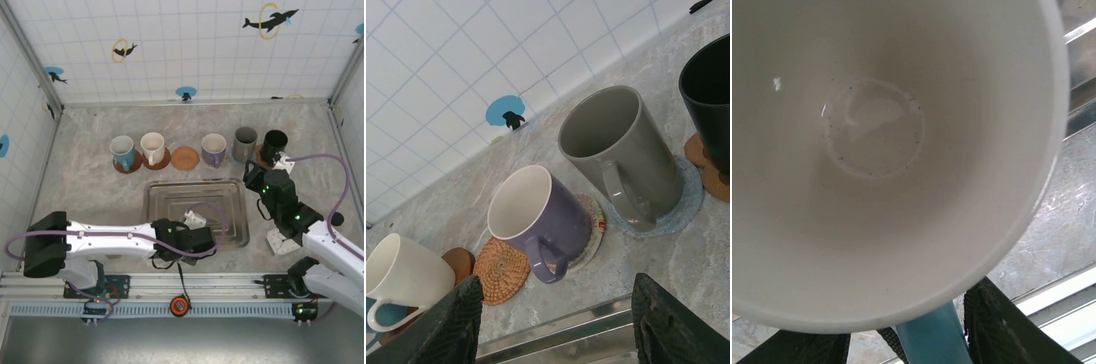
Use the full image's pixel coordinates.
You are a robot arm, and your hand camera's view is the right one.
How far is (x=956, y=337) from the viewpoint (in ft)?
0.274

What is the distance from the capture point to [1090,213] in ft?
0.526

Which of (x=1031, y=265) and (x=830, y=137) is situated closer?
(x=830, y=137)

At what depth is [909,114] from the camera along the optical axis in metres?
0.138

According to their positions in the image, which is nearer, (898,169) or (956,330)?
(956,330)

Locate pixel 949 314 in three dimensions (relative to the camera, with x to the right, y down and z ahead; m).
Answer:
(0.010, 0.038, 0.085)

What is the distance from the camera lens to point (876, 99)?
138mm

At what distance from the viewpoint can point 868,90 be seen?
137 mm

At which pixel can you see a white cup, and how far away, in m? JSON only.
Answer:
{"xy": [874, 152], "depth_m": 0.141}

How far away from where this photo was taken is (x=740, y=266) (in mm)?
57

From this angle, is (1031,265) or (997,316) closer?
(997,316)

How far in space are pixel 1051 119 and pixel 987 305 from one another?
4.4cm

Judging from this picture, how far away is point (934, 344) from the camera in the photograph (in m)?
0.083

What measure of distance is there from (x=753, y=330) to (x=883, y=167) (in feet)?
0.391

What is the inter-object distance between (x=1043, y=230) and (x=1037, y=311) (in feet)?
0.152

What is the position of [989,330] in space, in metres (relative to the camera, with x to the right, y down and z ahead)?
(0.018, 0.034, 0.068)

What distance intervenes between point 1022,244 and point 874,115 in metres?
0.102

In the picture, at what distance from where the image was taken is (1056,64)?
5.1 centimetres
